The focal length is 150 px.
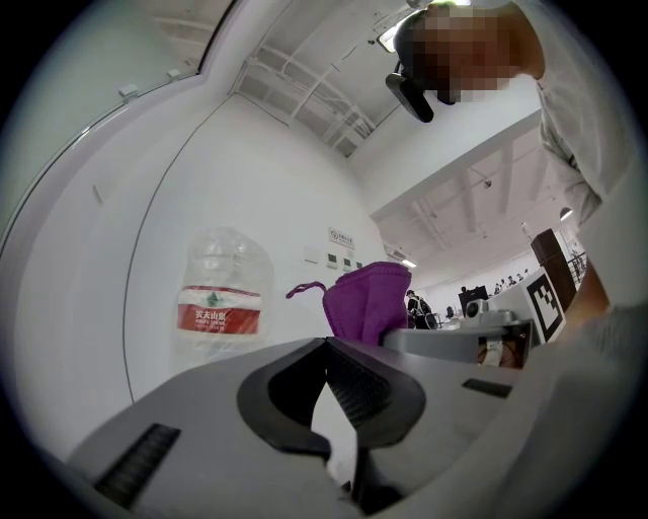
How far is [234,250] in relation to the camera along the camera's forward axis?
349mm

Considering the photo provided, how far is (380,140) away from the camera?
1.64m

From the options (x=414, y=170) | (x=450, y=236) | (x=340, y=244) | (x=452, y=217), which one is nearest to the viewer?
(x=340, y=244)

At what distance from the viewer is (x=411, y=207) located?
3.07 meters

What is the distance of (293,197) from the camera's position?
3.094 feet

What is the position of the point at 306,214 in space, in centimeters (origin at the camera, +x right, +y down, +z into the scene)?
(-11.4, -28.9, 95.8)

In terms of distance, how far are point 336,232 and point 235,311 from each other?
0.89 meters

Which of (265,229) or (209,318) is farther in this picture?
(265,229)

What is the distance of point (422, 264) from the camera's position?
552.3 centimetres

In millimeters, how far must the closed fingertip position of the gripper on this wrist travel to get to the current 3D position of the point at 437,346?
77

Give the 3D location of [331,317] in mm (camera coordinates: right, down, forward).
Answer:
(8, 58, 146)

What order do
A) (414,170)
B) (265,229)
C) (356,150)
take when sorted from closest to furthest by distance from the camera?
(265,229) < (414,170) < (356,150)

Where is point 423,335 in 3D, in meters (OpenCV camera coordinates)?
(0.073, 0.056, 0.094)

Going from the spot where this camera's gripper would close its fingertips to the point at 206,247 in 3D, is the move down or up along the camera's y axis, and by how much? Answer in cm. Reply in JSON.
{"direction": "up", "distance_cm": 8.2}

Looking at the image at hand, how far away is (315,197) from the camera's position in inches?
43.26

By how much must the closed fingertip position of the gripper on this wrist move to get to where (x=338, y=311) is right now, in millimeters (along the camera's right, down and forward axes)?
(6, -3, 33)

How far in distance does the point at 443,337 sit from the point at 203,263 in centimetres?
44.0

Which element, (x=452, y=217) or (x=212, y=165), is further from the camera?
(x=452, y=217)

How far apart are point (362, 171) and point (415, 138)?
75.9 cm

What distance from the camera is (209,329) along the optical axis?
257mm

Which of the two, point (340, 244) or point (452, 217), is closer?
point (340, 244)

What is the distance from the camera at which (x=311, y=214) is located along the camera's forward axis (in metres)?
0.99

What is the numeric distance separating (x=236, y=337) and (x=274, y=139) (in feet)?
4.77

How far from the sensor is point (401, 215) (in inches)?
130.67

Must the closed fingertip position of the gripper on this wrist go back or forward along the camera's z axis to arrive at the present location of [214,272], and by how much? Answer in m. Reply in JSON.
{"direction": "forward", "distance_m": 0.199}

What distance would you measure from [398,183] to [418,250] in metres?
4.44

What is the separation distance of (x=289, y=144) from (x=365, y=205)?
1.01 metres
